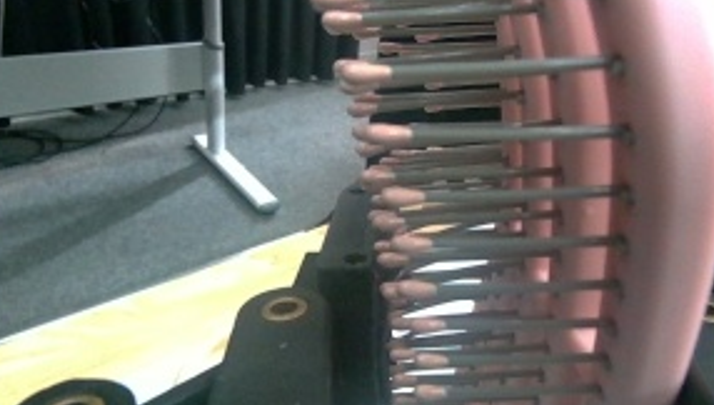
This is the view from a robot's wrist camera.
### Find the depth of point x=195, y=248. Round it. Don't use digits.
one hundred forty-nine centimetres

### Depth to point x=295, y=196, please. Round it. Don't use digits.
one hundred seventy-five centimetres

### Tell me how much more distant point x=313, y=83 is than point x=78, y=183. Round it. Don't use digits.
eighty-nine centimetres

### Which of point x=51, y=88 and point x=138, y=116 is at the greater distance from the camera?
point x=138, y=116

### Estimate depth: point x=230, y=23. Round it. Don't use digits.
two hundred eighteen centimetres

